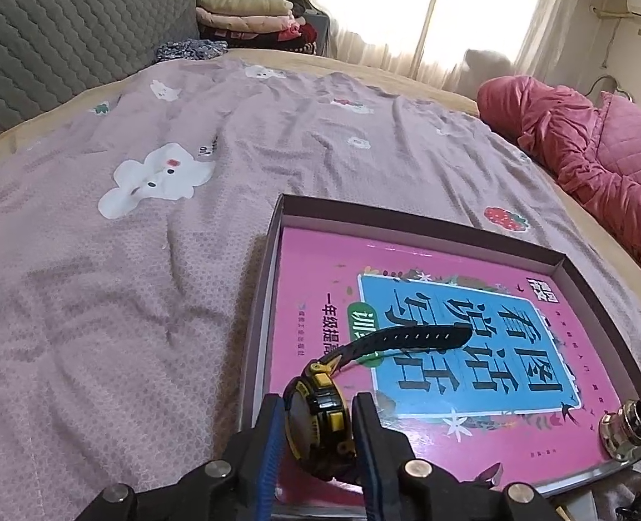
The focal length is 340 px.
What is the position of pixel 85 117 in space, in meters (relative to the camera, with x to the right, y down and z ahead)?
(-0.362, -0.243, 0.411)

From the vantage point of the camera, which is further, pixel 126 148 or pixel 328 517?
pixel 126 148

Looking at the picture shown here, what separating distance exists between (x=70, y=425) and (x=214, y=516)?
11.8cm

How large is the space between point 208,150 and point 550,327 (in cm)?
40.8

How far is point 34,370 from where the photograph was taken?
13.9 centimetres

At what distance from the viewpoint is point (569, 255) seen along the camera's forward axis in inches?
15.41

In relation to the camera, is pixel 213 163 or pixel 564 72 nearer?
pixel 213 163

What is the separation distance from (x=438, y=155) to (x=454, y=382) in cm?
44.6

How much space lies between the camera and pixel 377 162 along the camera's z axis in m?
0.44

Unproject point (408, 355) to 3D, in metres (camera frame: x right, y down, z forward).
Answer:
(0.054, 0.057, 0.198)

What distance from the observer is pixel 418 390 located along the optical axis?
0.18m

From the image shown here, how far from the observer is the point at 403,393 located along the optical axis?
0.17 meters

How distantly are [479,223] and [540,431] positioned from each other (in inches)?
10.45

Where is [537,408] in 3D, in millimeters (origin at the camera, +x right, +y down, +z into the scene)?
(146, 93, 178)

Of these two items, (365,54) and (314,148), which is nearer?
(314,148)

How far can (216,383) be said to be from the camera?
164mm

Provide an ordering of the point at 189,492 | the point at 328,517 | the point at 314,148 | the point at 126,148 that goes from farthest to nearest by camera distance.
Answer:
the point at 314,148 → the point at 126,148 → the point at 328,517 → the point at 189,492

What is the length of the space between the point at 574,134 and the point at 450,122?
0.39 metres

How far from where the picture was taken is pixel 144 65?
939mm

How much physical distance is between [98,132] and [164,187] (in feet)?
0.63

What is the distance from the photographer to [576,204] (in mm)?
652

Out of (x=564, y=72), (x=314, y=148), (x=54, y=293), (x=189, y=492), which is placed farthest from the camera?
(x=564, y=72)

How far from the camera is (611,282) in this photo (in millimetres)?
365
